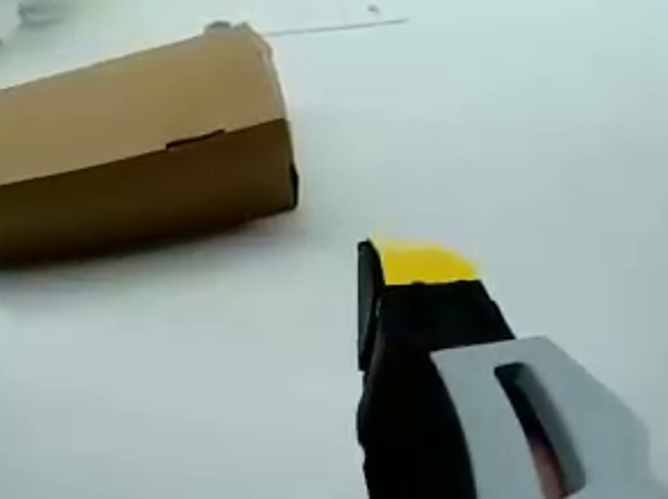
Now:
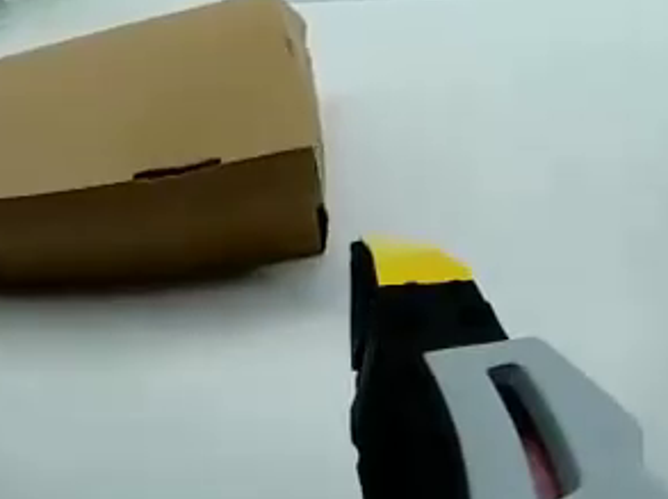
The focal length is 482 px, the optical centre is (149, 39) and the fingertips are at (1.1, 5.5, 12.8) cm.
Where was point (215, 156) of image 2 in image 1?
[220, 128]
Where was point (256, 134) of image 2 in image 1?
[246, 116]
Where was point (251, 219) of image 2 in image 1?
[242, 179]
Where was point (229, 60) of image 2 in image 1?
[221, 73]
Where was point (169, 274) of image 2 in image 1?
[179, 233]
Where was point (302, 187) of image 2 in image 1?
[277, 151]
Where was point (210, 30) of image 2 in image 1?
[197, 55]
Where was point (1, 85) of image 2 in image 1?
[24, 103]
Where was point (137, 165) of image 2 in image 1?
[166, 139]
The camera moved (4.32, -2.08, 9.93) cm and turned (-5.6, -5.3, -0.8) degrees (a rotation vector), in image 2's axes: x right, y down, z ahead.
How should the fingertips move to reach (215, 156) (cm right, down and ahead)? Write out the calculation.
Match in image 1: (220, 128)
Lens distortion: small
Without the rotation = (220, 128) rotated by (5.6, 5.3, 0.8) degrees = (264, 82)
Parallax in y = 82 - 156 = -74 px
Pixels from centre = 82 - 39 = 43 px
Depth = (focal length · move down - pixels from centre · move ahead) / parallax = (482 · (-2.08) - 43 · 9.93) / (-74) = (-1002.56 - 426.99) / (-74) = -1429.55 / (-74) = 19.3 cm
Right of the camera = (x - centre x) · depth / focal length = (215 - 149) · 19.3 / 482 = 2.6 cm
Down from the camera = (y - centre y) · depth / focal length = (156 - 39) · 19.3 / 482 = 4.7 cm
From the fingertips = (right, down, depth) - fingertips = (2.6, 4.7, 19.3) - (1.1, 5.5, 12.8) = (1.5, -0.8, 6.5) cm
Between the fingers? no
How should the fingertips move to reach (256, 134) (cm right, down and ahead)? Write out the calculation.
Match in image 1: (246, 116)
Lens distortion: small
Without the rotation = (246, 116) rotated by (5.6, 5.3, 0.8) degrees = (291, 71)
Parallax in y = 71 - 134 = -63 px
Pixels from centre = 71 - 39 = 32 px
Depth = (focal length · move down - pixels from centre · move ahead) / parallax = (482 · (-2.08) - 32 · 9.93) / (-63) = (-1002.56 - 317.76) / (-63) = -1320.32 / (-63) = 21.0 cm
Right of the camera ≈ 4.8 cm
Down from the camera ≈ 4.3 cm
From the fingertips = (right, down, depth) - fingertips = (4.8, 4.3, 21.0) - (1.1, 5.5, 12.8) = (3.7, -1.2, 8.2) cm
Between the fingers? no
